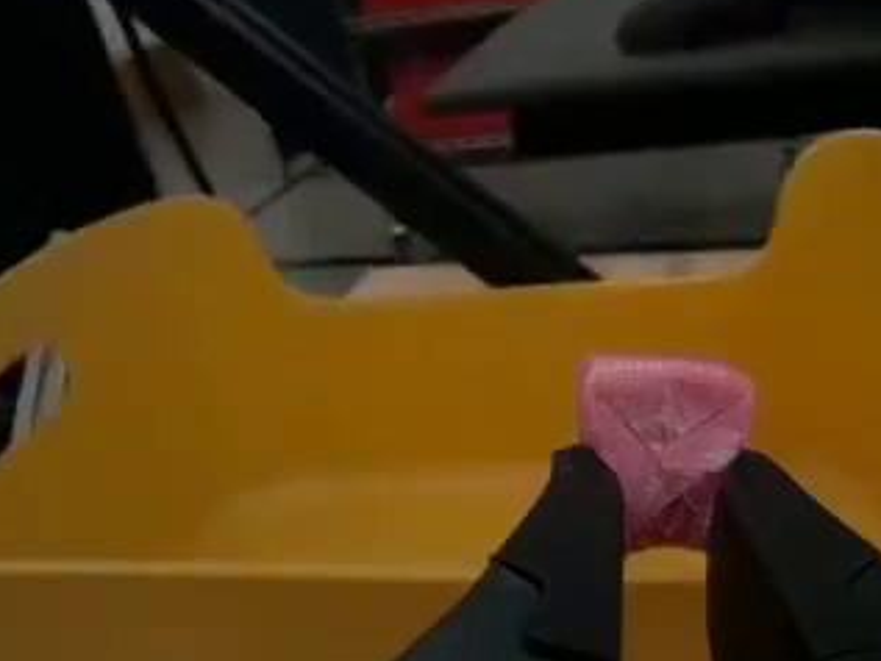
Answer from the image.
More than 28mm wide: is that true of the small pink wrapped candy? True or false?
False
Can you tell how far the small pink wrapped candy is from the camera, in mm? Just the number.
99
